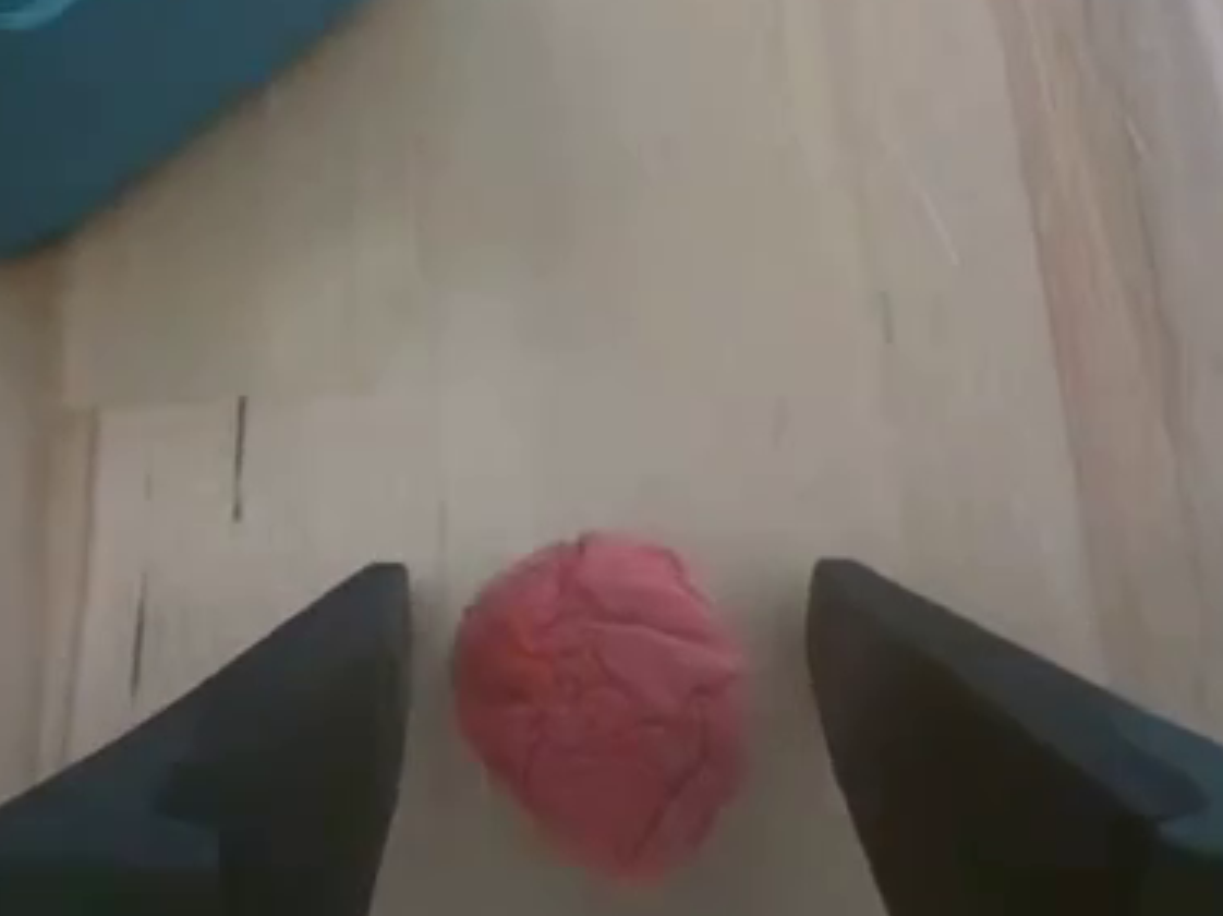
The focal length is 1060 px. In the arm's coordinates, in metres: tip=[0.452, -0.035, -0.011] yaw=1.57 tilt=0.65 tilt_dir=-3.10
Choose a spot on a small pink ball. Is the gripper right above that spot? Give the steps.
Small pink ball: pixel (600, 704)
Spot straight below the gripper: (628, 598)
Gap right in the image ≈ -0.004 m
Gap up in the image ≈ -0.011 m
Image right, in the arm's axes = (cos(yaw), sin(yaw)) = (cos(1.57), sin(1.57)) = (0.001, 1.000)
Image up, in the arm's axes = (-sin(yaw), cos(yaw)) = (-1.000, 0.001)
Move = gap right × image right + gap up × image up = -0.004 × (0.001, 1.000) + (-0.011) × (-1.000, 0.001) = (0.011, -0.004) m
New position = tip + move = (0.452, -0.035) + (0.011, -0.004) = (0.463, -0.039) m
Distance to move = √(0.011² + (-0.004)²) = 0.012 m
Lined up (within 0.02 m)? 0.012 < 0.02, so yes
